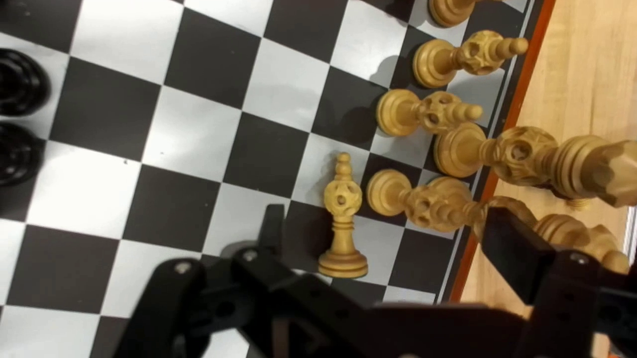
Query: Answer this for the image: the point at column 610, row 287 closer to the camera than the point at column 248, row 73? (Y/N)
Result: Y
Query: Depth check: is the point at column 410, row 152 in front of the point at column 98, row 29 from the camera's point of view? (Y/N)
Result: N
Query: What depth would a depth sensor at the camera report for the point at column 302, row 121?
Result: about 20 centimetres
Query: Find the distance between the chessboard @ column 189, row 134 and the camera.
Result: about 18 centimetres
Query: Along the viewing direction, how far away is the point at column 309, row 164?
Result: about 21 centimetres
